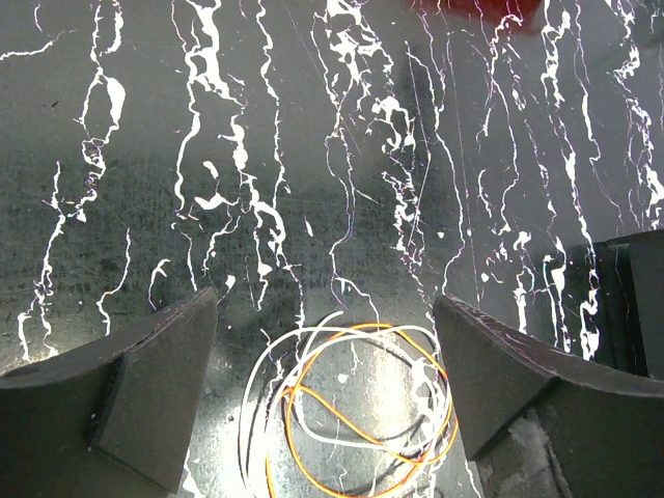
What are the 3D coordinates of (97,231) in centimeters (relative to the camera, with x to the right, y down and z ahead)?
(-12.4, -1.1, 21.1)

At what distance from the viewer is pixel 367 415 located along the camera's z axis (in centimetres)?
25.1

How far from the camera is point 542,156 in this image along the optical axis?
0.355 m

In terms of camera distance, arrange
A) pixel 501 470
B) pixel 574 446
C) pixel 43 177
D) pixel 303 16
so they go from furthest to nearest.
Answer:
pixel 303 16 → pixel 43 177 → pixel 501 470 → pixel 574 446

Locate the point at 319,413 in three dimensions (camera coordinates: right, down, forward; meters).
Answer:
(-0.009, 0.095, 0.239)

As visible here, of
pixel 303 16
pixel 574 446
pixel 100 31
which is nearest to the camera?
pixel 574 446

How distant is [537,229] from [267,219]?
0.230 m

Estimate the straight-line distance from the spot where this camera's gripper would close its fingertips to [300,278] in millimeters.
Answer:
102

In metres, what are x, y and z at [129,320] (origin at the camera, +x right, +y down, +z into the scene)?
(-0.107, 0.035, 0.210)

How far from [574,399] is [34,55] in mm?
280

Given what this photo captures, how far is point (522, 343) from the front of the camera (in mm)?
100

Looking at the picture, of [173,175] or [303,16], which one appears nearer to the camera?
[173,175]

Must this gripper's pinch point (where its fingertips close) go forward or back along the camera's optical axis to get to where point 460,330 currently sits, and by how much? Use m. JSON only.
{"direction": "back", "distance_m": 0.032}

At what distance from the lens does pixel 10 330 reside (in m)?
0.190

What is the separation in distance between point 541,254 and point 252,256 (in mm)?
239

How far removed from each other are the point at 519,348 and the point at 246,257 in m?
0.173

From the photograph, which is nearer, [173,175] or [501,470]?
[501,470]

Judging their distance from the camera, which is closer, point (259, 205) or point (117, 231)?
point (117, 231)

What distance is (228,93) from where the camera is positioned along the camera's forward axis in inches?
9.94

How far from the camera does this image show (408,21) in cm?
32.2

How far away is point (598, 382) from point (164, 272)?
0.670ft

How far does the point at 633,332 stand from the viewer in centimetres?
36.1

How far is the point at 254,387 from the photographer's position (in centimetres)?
22.8

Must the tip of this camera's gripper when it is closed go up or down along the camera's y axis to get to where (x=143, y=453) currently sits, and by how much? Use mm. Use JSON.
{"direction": "down", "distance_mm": 26}

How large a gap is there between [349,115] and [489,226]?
138mm

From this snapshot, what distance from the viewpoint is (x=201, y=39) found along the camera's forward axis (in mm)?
252

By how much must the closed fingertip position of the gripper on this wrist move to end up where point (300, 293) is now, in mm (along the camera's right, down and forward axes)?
(-18, 5, 99)
